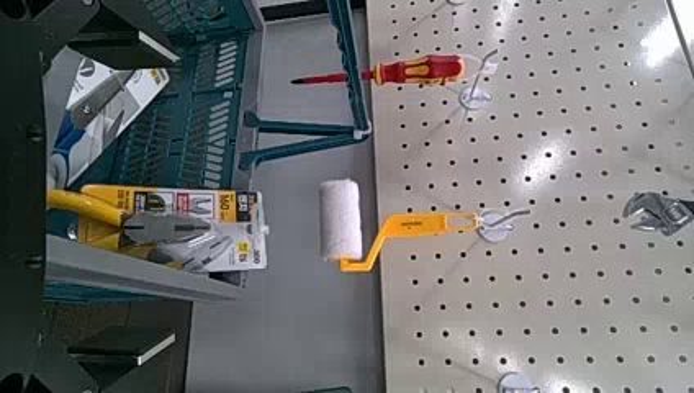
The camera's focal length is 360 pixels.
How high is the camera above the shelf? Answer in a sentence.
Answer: The camera is 0.460 meters above the shelf.
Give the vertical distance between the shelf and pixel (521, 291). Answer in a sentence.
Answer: Pixel (521, 291) is 0.028 meters above the shelf.
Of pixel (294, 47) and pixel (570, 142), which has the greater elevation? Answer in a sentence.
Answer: The one that's higher is pixel (570, 142).
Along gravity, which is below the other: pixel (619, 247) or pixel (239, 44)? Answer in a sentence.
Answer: The one that's lower is pixel (619, 247).
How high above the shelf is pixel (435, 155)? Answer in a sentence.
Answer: Pixel (435, 155) is 0.029 meters above the shelf.
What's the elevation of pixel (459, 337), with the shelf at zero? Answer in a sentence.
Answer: Relative to the shelf, the height of pixel (459, 337) is 0.029 meters.
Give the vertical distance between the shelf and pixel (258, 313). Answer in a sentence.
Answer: Pixel (258, 313) is 0.000 meters above the shelf.
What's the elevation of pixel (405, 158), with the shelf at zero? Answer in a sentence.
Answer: Relative to the shelf, the height of pixel (405, 158) is 0.029 meters.
